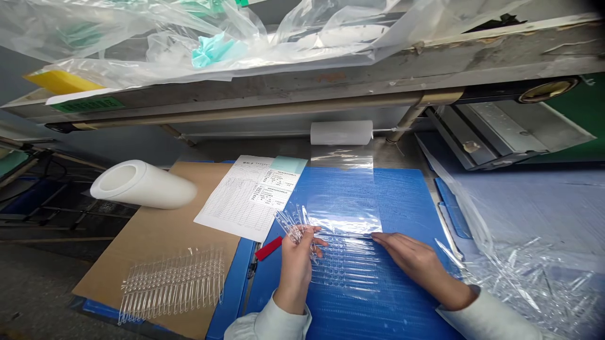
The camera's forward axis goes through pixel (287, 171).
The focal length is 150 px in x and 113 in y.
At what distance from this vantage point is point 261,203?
395 millimetres

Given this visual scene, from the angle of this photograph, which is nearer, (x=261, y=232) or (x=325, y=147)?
(x=261, y=232)

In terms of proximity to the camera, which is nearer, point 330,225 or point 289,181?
point 330,225

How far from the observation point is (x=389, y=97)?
0.165 m

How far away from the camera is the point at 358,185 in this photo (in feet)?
1.248

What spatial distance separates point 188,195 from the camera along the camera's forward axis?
0.427 m

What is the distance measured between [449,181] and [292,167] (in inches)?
14.78

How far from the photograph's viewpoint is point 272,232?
35.1cm

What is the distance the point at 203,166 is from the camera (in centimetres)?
52.7

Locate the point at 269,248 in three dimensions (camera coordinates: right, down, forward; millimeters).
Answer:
(-40, 224, 326)

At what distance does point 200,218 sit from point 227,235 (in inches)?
3.96

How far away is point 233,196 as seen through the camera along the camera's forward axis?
16.64 inches

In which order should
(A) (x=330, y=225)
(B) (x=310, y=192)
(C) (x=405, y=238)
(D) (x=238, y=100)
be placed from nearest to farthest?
1. (D) (x=238, y=100)
2. (C) (x=405, y=238)
3. (A) (x=330, y=225)
4. (B) (x=310, y=192)

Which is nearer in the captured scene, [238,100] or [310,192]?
[238,100]

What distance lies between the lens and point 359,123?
0.400 m

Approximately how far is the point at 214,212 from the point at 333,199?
0.318 metres

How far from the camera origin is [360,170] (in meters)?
0.397

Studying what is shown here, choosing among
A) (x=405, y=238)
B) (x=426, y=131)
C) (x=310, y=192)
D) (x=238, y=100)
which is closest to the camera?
(x=238, y=100)

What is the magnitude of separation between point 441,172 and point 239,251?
53.5 cm

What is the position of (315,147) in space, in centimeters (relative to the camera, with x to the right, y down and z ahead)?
(8.7, -9.9, 46.0)

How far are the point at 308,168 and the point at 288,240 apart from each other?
0.822ft

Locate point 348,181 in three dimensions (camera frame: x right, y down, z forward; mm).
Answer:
(159, 35, 392)

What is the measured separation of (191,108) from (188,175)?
0.399 meters
